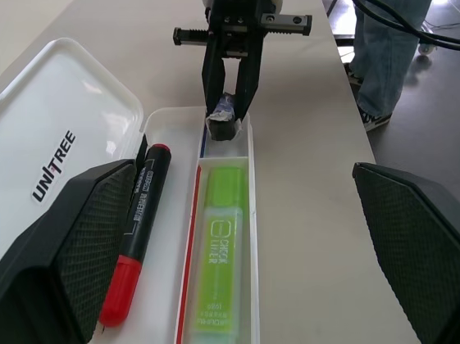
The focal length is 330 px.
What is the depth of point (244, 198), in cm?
24.1
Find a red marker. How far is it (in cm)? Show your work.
Location: (138, 234)
Opposite edges: (111, 327), (161, 144)
Apparent size = sqrt((161 - 111)**2 + (327 - 144)**2) = 190 px
Physical size ~ 13.7 cm
Depth = focal length * physical size / apparent size = 330 * 13.7 / 190 = 23.8 cm
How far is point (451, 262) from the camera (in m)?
0.061
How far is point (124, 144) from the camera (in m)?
0.253
